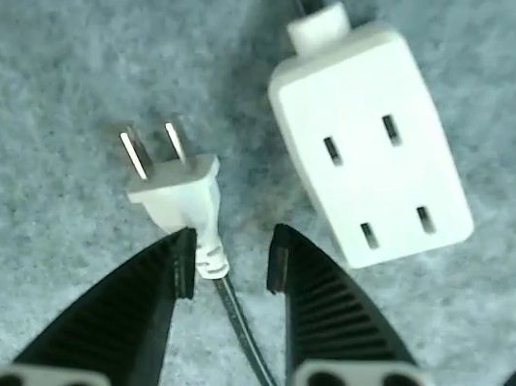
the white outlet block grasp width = 3.0 cm
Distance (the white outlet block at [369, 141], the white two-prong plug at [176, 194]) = 5.1 cm
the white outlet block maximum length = 5.8 cm
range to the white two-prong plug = 11.4 cm
